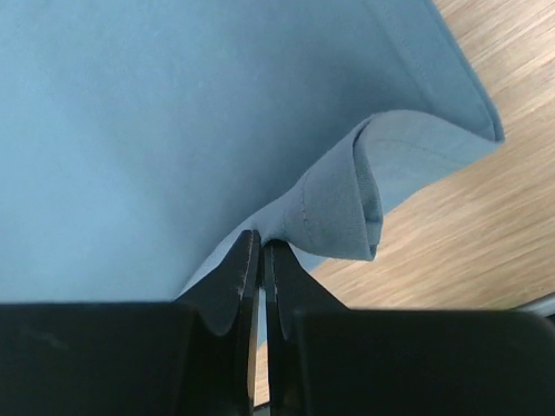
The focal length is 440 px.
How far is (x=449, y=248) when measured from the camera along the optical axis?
0.850 feet

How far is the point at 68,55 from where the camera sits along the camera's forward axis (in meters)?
0.270

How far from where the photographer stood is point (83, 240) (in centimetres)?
33.3

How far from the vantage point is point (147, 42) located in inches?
9.95

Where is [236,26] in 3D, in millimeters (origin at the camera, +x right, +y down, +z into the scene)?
(-23, -100, 235)

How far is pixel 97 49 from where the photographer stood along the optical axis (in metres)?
0.263

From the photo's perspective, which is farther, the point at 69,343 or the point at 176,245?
the point at 176,245

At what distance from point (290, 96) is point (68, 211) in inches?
7.70

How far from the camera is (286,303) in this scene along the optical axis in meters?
0.087

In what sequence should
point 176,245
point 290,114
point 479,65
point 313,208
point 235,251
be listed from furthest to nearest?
point 176,245
point 290,114
point 479,65
point 313,208
point 235,251

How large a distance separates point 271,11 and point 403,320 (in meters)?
0.224

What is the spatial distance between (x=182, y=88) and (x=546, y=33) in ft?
0.632

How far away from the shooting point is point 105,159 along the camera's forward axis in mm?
296

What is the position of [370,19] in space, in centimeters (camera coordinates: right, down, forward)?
(4.7, -9.6, 21.7)

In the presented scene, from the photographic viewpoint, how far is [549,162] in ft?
0.738

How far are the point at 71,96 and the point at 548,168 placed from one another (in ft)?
0.945

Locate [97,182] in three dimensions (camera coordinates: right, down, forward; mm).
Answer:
(-128, -18, 306)

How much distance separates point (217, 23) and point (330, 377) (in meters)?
0.234

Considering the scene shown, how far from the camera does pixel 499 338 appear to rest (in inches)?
1.35

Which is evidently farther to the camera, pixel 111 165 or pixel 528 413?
pixel 111 165

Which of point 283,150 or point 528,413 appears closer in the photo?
point 528,413

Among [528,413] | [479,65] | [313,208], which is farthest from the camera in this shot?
[479,65]

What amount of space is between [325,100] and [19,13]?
203 mm
